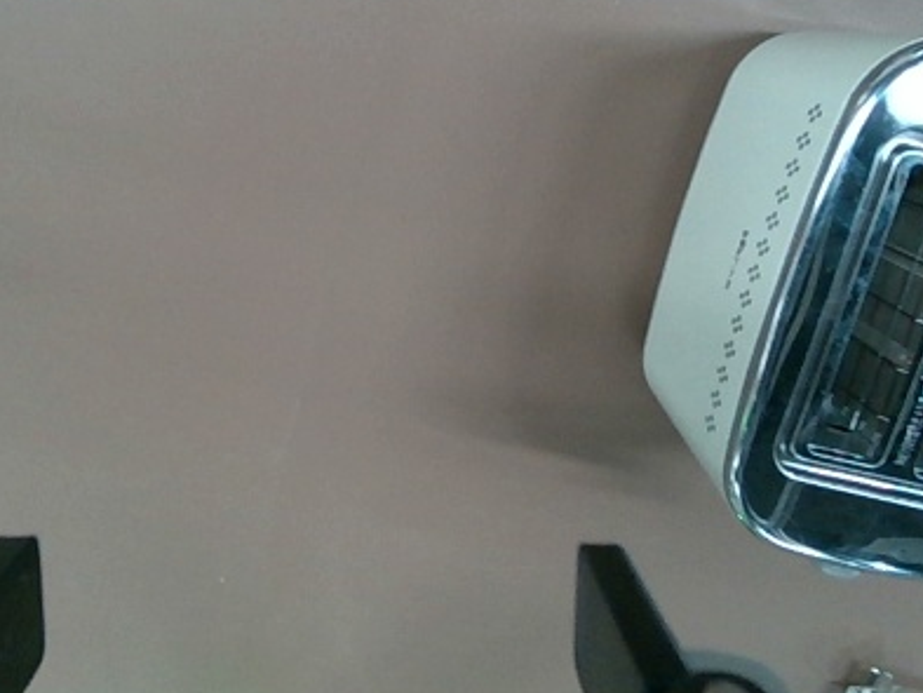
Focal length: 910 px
The toaster lies ahead of the gripper tips, along the gripper axis, by 10.0 inches.
The toaster is positioned to the gripper's right.
